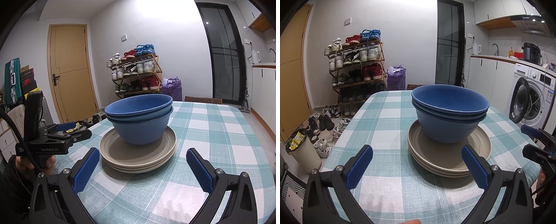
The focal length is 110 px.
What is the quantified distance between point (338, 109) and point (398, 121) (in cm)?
128.9

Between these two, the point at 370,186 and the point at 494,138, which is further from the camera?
the point at 494,138

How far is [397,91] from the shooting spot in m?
0.641

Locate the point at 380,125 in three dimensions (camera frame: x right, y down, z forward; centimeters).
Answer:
(-11.6, 3.6, 32.0)

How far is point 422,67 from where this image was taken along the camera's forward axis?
4.113ft

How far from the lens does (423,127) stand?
212 millimetres

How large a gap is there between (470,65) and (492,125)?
201.2 centimetres

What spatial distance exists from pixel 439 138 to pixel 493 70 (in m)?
1.713

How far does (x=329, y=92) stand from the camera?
121.7 cm

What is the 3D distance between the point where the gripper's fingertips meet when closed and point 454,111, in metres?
0.067

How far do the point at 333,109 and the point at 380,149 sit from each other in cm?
138.6

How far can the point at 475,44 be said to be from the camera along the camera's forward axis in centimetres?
153.0

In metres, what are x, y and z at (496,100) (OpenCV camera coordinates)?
(1.209, -0.211, 1.270)

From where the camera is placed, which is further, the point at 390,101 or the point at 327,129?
the point at 327,129

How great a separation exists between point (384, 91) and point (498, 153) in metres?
0.654

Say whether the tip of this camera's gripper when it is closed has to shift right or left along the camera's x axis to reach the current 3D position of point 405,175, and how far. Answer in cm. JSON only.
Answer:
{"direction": "left", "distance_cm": 2.3}

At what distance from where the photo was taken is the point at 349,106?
1192 mm

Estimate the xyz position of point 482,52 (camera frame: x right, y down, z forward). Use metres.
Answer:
(1.441, -1.361, 1.705)

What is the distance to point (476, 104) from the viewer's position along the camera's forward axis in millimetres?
222

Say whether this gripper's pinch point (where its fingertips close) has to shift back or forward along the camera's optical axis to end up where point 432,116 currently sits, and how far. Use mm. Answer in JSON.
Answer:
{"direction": "forward", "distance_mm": 33}

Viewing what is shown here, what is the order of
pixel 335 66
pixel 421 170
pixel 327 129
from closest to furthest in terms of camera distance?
pixel 421 170
pixel 335 66
pixel 327 129

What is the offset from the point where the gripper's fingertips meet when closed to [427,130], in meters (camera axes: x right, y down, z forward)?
(0.020, -0.003, 0.072)

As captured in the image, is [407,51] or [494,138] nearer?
[494,138]

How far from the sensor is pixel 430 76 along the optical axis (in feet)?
4.336

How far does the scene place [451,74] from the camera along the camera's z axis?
6.535 ft

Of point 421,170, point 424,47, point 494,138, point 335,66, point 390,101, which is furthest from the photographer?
point 424,47

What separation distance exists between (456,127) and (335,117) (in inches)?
60.12
